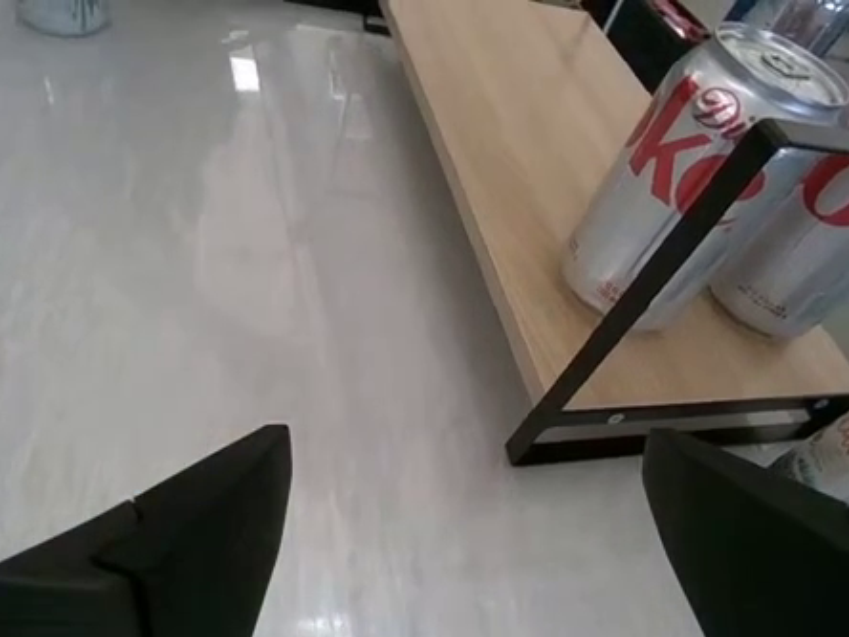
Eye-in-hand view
What do the fingertips have to move, sideways, up/down and forward/back, to reach the can at pixel (746, 77)? -> right 11.0 cm, up 6.9 cm and forward 14.4 cm
how much do we shift the wrist sideways to center the fingers on the silver lid at pixel (798, 77) -> right 13.2 cm
Approach-axis distance from fingertips to the silver lid at pixel (798, 77), please. -> 15.1 cm
Do the fingers need to come up or go down in the wrist cam's view to aim at the silver lid at pixel (798, 77)? -> up
